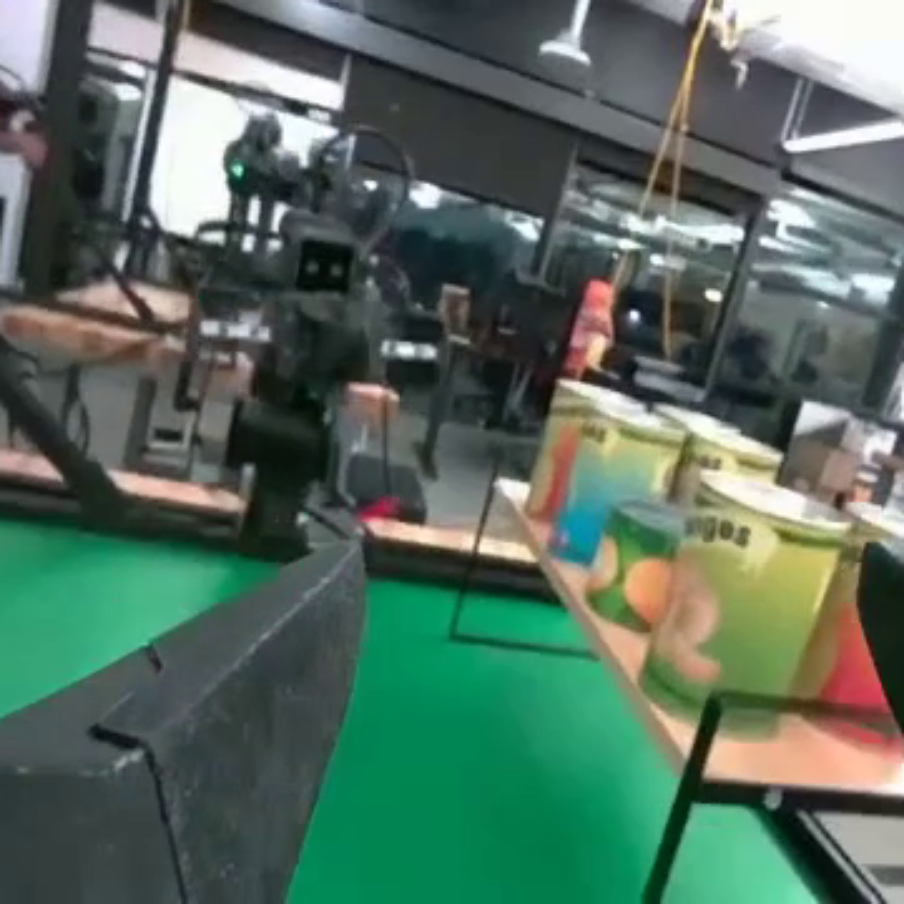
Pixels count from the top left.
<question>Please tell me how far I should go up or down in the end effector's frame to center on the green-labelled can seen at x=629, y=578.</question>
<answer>15.7 centimeters down</answer>
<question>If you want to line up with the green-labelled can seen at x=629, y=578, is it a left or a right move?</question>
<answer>Right</answer>
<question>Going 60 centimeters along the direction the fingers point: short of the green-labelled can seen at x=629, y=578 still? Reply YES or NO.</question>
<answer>NO</answer>
